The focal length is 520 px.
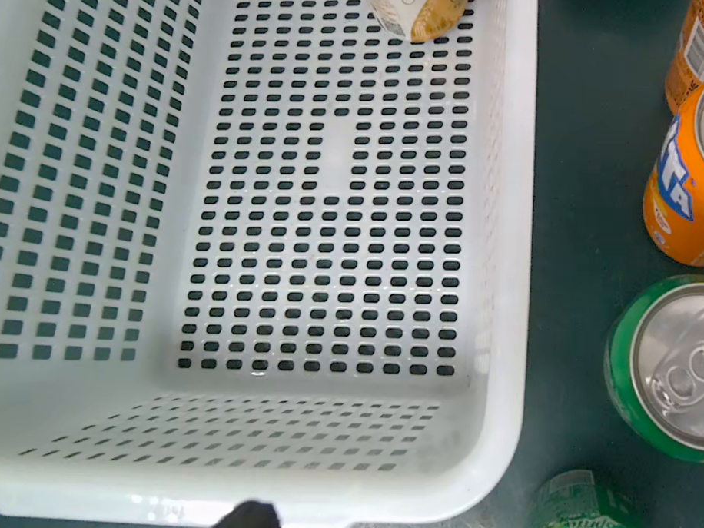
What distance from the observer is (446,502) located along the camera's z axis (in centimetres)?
19.5

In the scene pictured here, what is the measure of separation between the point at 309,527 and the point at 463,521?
0.118 metres

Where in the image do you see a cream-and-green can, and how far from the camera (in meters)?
(427, 11), 0.319 meters

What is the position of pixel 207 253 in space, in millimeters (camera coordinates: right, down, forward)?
(-85, -7, 376)

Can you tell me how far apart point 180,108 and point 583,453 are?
0.329 meters

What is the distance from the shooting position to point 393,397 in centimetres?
31.2

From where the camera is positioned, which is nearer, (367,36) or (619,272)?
(619,272)

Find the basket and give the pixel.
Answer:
[211,502]

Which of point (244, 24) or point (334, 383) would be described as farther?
point (244, 24)

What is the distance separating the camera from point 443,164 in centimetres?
33.2

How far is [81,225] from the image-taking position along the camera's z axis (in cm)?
33.9

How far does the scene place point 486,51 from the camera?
337 mm

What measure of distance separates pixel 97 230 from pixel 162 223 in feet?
0.120

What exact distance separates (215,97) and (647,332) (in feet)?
1.074

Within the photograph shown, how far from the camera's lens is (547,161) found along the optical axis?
31.2cm

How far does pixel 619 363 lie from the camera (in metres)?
0.182

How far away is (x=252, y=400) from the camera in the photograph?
1.071 ft

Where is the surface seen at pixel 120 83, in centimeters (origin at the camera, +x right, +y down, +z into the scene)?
(-12.7, -10.0, 35.6)
